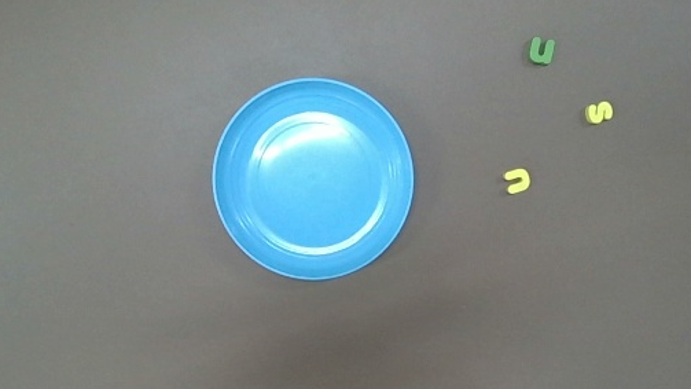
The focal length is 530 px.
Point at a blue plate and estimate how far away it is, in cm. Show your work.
Pixel: (313, 165)
Opposite edges: (313, 79), (313, 279)
Span in the image = 279 - 79 = 200 px
True span ~ 19.8 cm
Depth = focal length * true span / span in the image = 530 * 19.8 / 200 = 52.5 cm
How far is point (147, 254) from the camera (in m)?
0.553
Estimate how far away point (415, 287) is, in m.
0.567
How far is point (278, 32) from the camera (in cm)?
52.3
